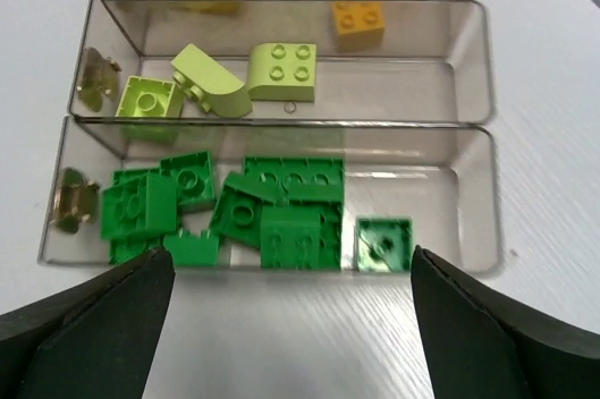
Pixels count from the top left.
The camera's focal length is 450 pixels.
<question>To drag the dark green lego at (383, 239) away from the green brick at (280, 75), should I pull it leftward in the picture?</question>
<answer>no</answer>
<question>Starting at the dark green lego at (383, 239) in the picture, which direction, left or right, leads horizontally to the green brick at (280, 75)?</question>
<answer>left</answer>
